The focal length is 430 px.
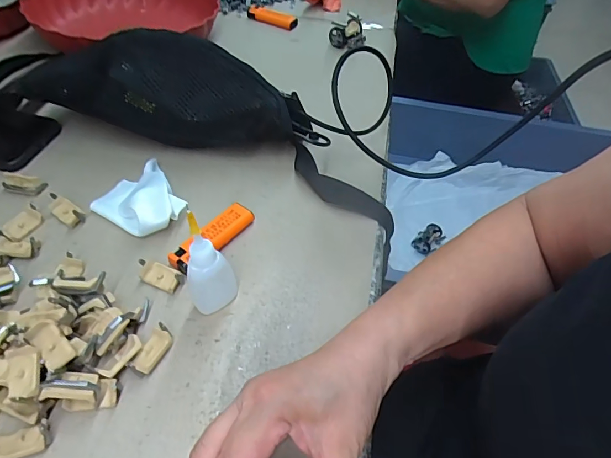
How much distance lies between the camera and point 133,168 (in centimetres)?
43.4

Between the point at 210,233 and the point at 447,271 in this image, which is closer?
the point at 447,271

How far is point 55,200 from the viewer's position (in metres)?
0.386

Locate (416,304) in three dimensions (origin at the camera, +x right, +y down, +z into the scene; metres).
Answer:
(0.073, 0.050, 0.284)

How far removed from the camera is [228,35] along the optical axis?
716 mm

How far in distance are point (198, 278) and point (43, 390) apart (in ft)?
0.366

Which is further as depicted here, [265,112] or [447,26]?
[447,26]

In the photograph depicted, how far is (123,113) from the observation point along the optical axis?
0.423 metres

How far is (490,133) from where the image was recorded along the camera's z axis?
2.648 feet

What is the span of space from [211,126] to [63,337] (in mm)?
234

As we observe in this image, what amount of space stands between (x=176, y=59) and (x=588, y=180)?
1.186ft

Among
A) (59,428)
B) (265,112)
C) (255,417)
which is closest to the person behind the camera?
(255,417)

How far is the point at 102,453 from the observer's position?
0.858ft

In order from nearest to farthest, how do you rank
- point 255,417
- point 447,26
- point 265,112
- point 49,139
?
1. point 255,417
2. point 265,112
3. point 49,139
4. point 447,26

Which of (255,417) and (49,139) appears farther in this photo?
(49,139)

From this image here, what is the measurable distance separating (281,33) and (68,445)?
0.611 meters

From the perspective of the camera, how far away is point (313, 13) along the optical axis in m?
0.711

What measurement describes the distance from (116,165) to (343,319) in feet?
0.933

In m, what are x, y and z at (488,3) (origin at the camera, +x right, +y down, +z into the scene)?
(0.307, -0.379, 0.722)

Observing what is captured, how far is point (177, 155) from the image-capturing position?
0.448 m

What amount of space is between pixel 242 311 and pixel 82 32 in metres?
0.567

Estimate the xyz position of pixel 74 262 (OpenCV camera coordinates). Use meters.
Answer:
(-0.185, 0.027, 0.345)

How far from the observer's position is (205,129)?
42.4cm
